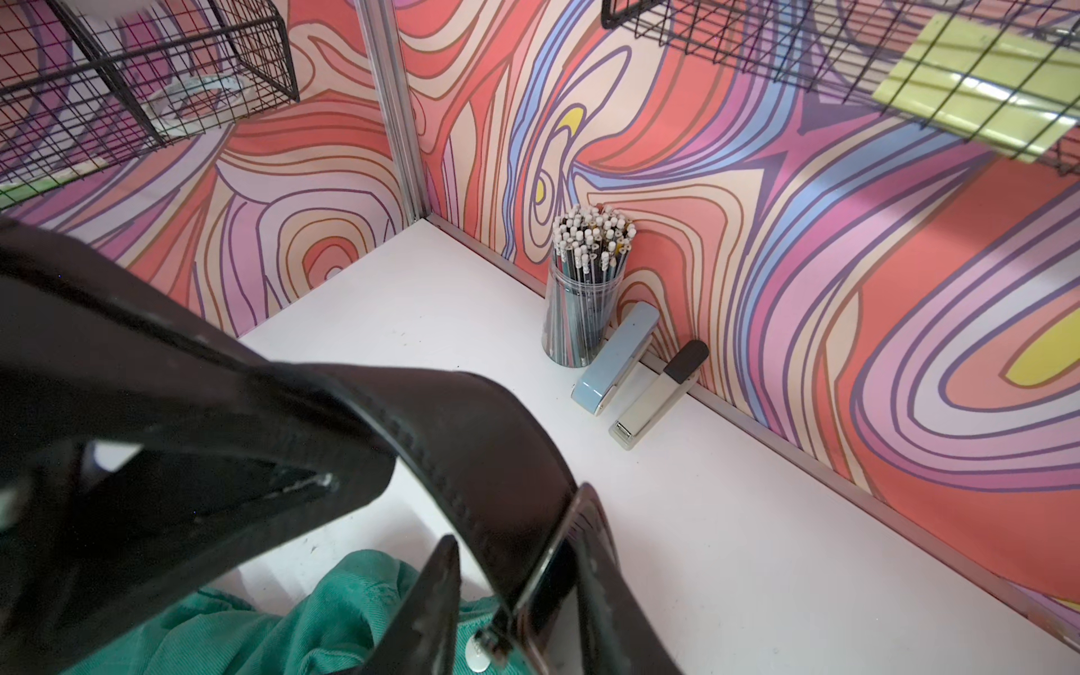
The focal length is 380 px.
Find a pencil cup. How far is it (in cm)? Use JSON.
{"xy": [579, 301], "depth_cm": 42.9}
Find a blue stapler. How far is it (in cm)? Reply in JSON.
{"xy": [628, 343], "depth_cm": 47.2}
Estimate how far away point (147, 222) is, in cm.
44.6
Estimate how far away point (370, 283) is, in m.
0.600
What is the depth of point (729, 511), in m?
0.413
